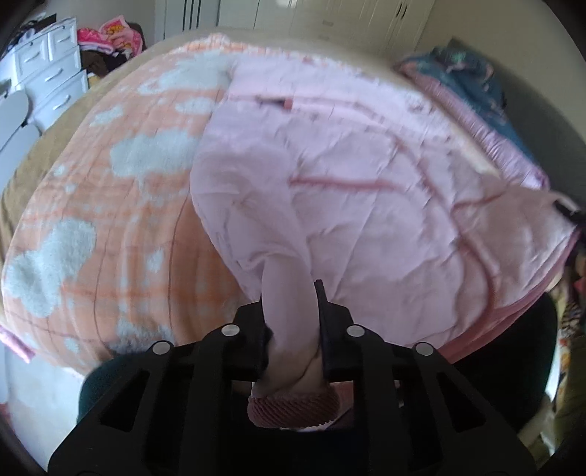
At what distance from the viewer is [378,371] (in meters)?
0.057

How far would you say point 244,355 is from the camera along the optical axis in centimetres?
6.9

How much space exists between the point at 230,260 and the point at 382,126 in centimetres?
34.3

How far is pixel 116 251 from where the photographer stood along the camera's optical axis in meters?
0.149

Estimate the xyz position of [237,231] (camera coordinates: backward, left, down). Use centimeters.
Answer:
(-13.8, 3.4, -0.4)

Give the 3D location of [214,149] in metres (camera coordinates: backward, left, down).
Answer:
(-0.198, 0.075, -0.084)

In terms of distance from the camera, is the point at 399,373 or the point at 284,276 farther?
the point at 284,276

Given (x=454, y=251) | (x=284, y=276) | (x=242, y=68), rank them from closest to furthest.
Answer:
(x=284, y=276)
(x=454, y=251)
(x=242, y=68)

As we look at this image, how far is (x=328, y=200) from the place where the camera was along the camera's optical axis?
0.644ft

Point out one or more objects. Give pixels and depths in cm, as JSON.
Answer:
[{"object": "large pale pink quilted jacket", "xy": [366, 205], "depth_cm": 20.4}, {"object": "ribbed hem", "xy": [292, 406], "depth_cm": 6.6}]

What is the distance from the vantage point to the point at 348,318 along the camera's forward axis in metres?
0.087

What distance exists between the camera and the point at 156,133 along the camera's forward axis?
0.800 feet

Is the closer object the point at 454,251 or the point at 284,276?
the point at 284,276

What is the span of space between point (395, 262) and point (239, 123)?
0.731ft

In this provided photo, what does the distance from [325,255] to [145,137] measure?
0.274 m

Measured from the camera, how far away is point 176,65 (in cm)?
39.7

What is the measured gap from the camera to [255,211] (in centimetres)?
14.7

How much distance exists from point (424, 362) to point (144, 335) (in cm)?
16.6
